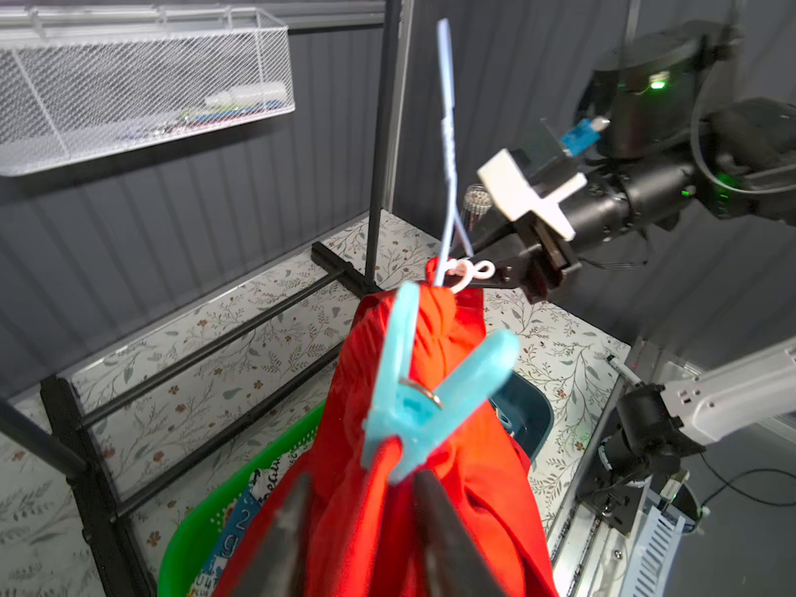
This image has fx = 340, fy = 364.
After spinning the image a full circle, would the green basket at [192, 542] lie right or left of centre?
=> left
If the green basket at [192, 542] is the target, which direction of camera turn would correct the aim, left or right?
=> left
